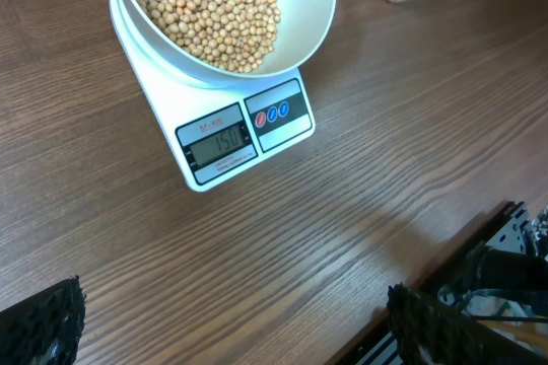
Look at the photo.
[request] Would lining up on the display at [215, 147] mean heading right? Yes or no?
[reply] no
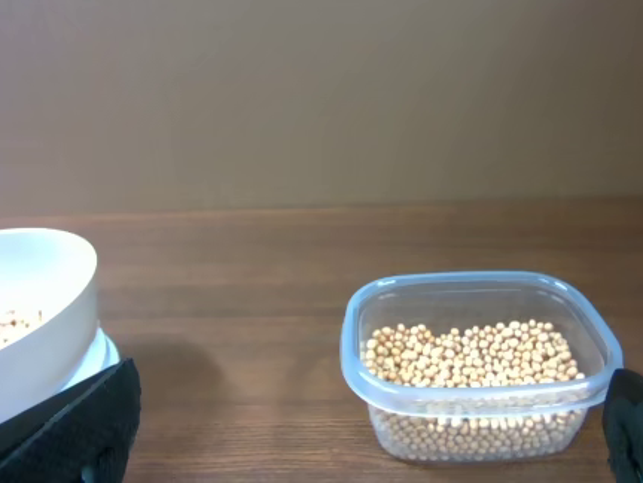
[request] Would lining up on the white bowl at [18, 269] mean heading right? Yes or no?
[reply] no
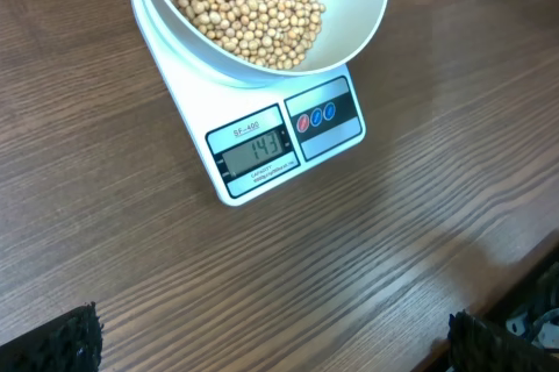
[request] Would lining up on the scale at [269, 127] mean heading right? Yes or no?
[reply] no
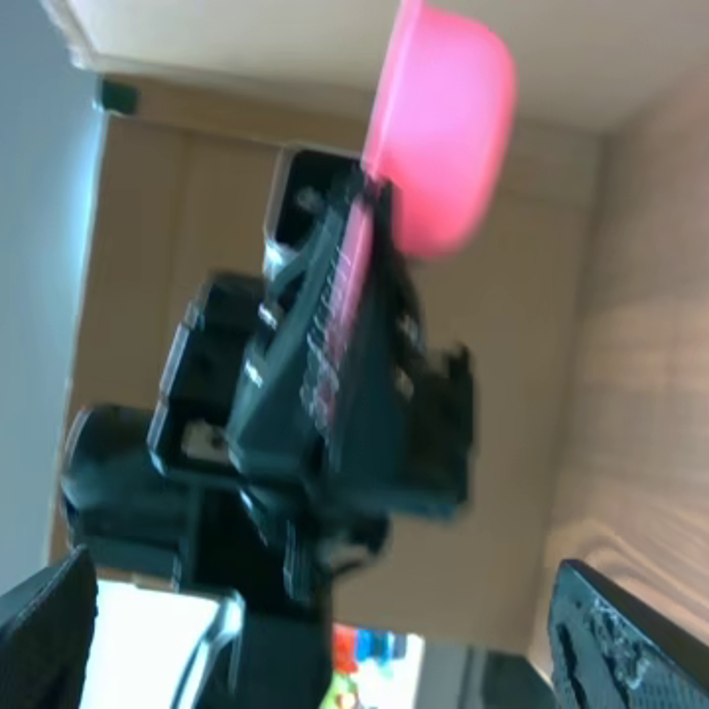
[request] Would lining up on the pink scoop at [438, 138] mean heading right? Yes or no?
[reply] yes
